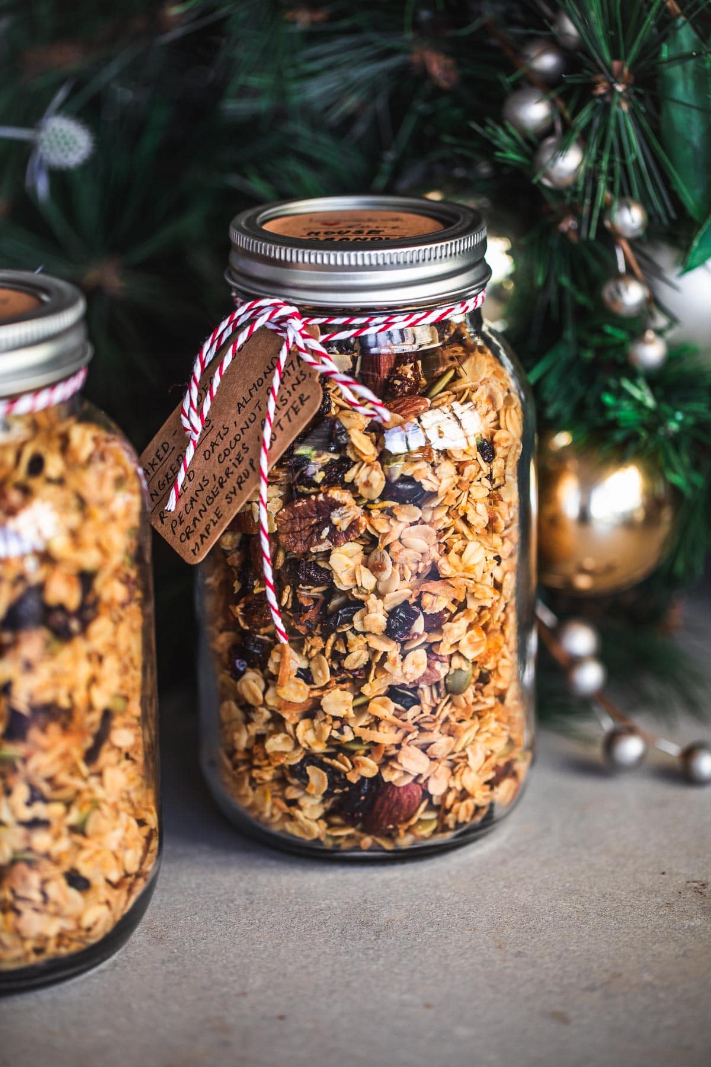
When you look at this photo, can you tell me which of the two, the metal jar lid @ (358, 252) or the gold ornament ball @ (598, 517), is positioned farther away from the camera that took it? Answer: Of the pair the metal jar lid @ (358, 252) and the gold ornament ball @ (598, 517), the one farther out is the gold ornament ball.
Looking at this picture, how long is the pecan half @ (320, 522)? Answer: The longest side of the pecan half @ (320, 522) is approximately 1.0 inches.
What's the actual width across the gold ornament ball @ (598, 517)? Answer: To grasp the gold ornament ball @ (598, 517), the gripper must open about 2.3 inches.
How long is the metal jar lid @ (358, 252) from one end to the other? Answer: The overall length of the metal jar lid @ (358, 252) works out to 2.8 inches.
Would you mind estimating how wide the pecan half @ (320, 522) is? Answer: The pecan half @ (320, 522) is approximately 0.6 inches in width.
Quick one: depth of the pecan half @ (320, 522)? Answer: From the look of it, the pecan half @ (320, 522) is 18.8 inches from the camera.
